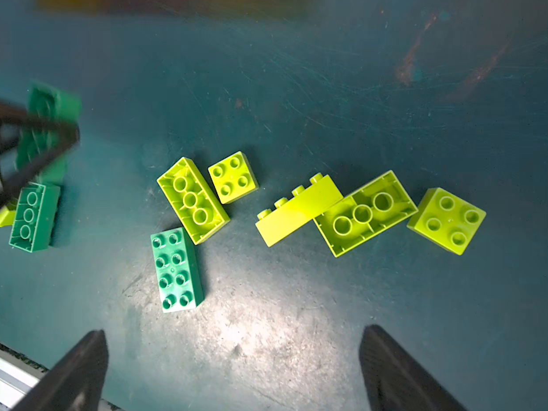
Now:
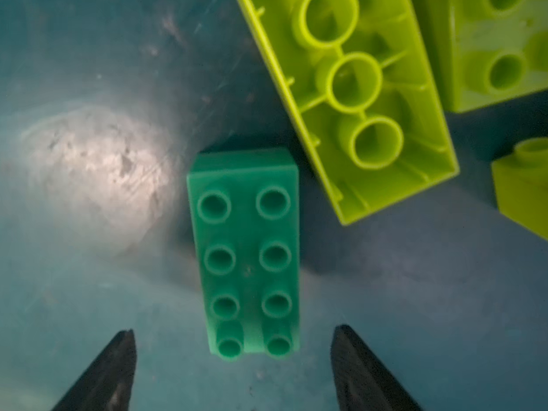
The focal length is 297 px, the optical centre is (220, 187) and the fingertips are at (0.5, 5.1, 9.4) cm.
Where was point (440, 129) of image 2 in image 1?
[219, 209]
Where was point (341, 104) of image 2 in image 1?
[188, 206]
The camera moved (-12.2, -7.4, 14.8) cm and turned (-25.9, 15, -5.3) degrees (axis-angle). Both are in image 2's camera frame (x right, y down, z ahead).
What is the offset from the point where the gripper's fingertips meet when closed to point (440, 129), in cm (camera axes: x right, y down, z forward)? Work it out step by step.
In image 1: (219, 209)
Lens distortion: small
With the camera's turn undone = (219, 209) rotated by (25.9, -15, 5.3) degrees = (139, 62)
Parallax in x = 139 - 440 = -301 px
Pixels from centre = 139 - 220 = -81 px
Depth = (focal length * move right - pixels from centre * move ahead) / parallax = (297 * (-12.2) - (-81) * 14.8) / (-301) = (-3623.4 - (-1198.8)) / (-301) = -2424.6 / (-301) = 8.1 cm
Right of the camera = (x - centre x) * depth / focal length = (440 - 220) * 8.1 / 297 = 6.0 cm
Down from the camera = (y - centre y) * depth / focal length = (129 - 187) * 8.1 / 297 = -1.6 cm
From the fingertips = (right, down, depth) - fingertips = (6.0, -1.6, 8.1) - (0.5, 5.1, 9.4) = (5.5, -6.7, -1.3) cm
Between the fingers? no
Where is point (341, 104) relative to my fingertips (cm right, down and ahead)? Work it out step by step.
In image 1: (188, 206)
Lens distortion: small
With the camera's turn undone = (188, 206) rotated by (25.9, -15, 5.3) degrees = (102, 53)
Parallax in x = 102 - 341 = -239 px
Pixels from centre = 102 - 220 = -118 px
Depth = (focal length * move right - pixels from centre * move ahead) / parallax = (297 * (-12.2) - (-118) * 14.8) / (-239) = (-3623.4 - (-1746.4)) / (-239) = -1877 / (-239) = 7.9 cm
Right of the camera = (x - centre x) * depth / focal length = (341 - 220) * 7.9 / 297 = 3.2 cm
Down from the camera = (y - centre y) * depth / focal length = (104 - 187) * 7.9 / 297 = -2.2 cm
From the fingertips = (right, down, depth) - fingertips = (3.2, -2.2, 7.9) - (0.5, 5.1, 9.4) = (2.7, -7.3, -1.5) cm
Between the fingers? no
